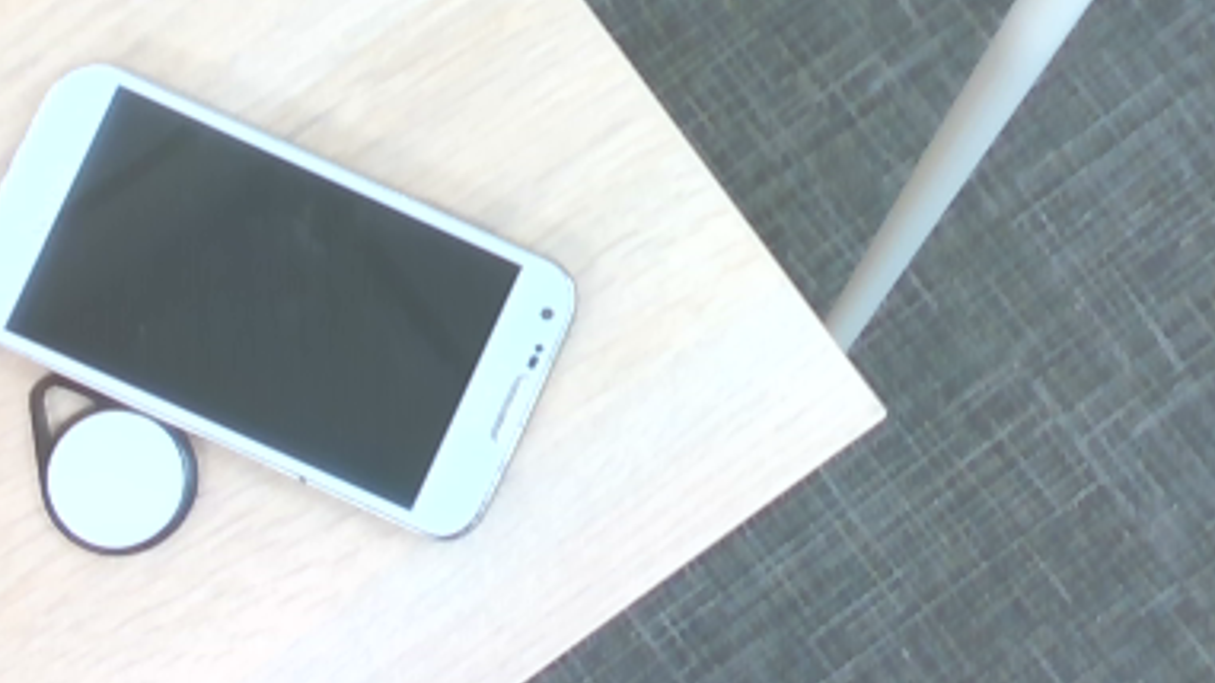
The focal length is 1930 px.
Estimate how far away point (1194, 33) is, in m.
1.212
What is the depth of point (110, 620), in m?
0.435
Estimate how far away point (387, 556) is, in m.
0.436
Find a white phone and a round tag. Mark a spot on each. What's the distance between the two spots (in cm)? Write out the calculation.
White phone: pixel (272, 304), depth ≈ 43.2 cm
Round tag: pixel (119, 477), depth ≈ 43.5 cm
Offset in the image plane ≈ 5.2 cm
Depth offset = 43.5 - 43.2 = 0.3 cm
Total distance = √(offset in the image plane² + depth offset²) = √(5.2² + 0.3²) = 5.2 cm
